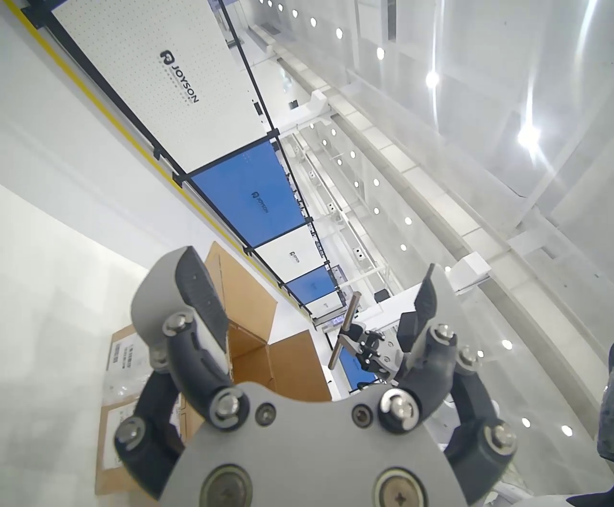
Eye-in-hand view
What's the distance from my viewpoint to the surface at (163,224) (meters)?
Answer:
Roughly 1.79 meters.
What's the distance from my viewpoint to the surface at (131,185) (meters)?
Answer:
Roughly 1.61 meters.
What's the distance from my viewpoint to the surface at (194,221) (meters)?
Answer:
Roughly 2.31 meters.
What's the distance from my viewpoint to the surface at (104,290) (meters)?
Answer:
Roughly 0.41 meters.
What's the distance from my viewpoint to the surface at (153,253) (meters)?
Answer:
Roughly 1.55 meters.
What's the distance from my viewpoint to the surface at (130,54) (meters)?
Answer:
Roughly 1.47 meters.
